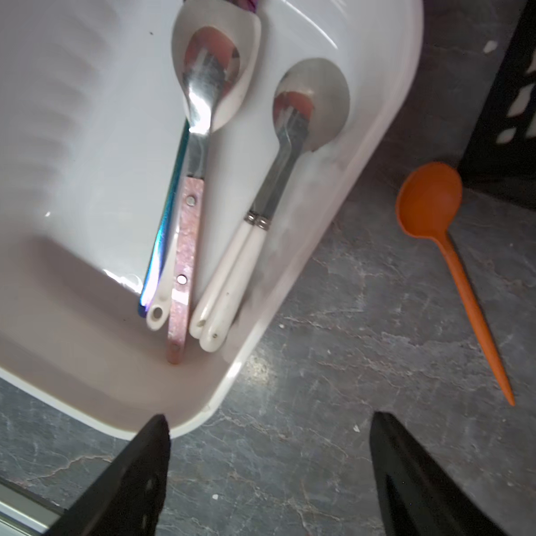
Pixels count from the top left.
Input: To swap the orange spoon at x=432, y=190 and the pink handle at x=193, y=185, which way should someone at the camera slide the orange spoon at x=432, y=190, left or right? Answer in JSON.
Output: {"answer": "left"}
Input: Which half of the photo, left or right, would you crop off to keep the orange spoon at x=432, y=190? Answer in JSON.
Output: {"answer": "left"}
